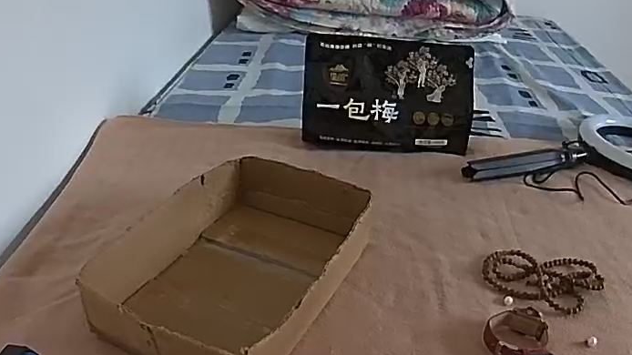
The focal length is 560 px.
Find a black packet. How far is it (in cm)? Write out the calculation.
Position in the image: (388, 93)
Edges: (383, 151), (392, 38)
Apparent size = √((392 − 383)² + (151 − 38)²) = 113 px
True size ≈ 15.6 cm
Depth = focal length × true size / apparent size = 560 × 15.6 / 113 = 77.3 cm
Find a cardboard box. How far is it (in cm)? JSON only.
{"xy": [227, 271], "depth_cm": 53.8}
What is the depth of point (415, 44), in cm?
72.3
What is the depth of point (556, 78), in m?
1.129
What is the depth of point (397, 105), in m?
0.743
